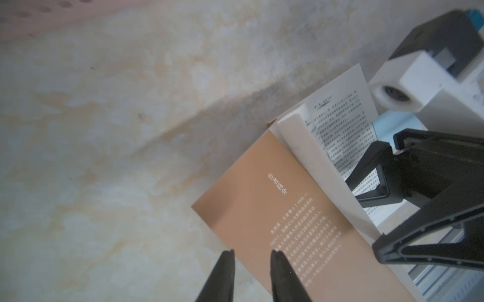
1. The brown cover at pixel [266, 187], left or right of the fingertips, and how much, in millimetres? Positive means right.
+16
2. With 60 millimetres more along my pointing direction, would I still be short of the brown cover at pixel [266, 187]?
no
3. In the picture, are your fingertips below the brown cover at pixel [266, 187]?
yes
